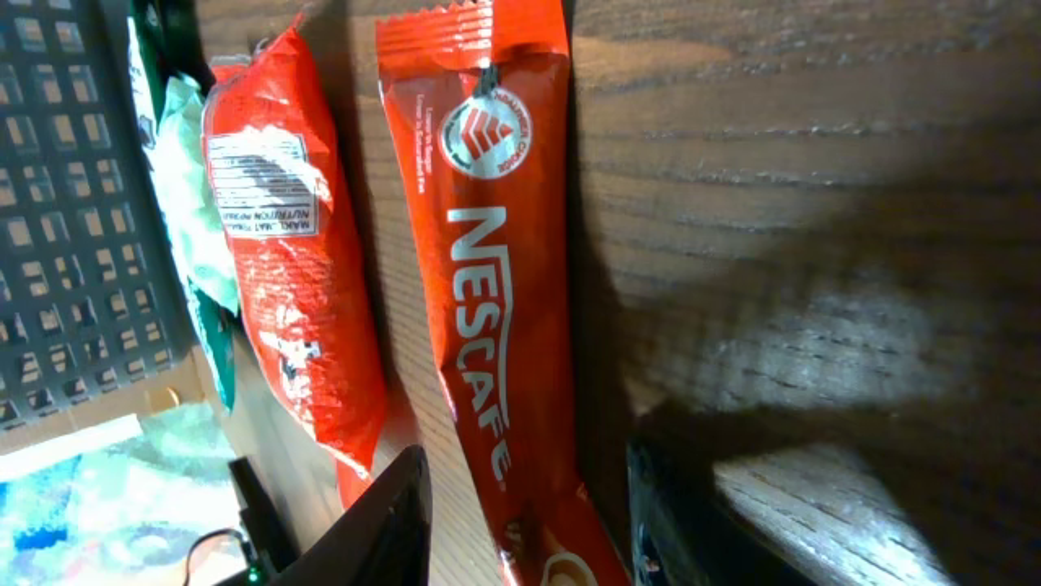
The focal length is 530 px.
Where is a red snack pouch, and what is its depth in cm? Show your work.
Location: (269, 140)
Edge pixels: (250, 66), (350, 466)
Size in the image = √((350 − 250)² + (466 − 66)²) = 412 px
Actual size ≈ 12.5 cm
Distance = focal length × actual size / size in the image = 530 × 12.5 / 412 = 16.1 cm
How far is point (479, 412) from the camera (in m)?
0.091
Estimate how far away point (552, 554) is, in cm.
9.6
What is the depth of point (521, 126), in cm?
8.4
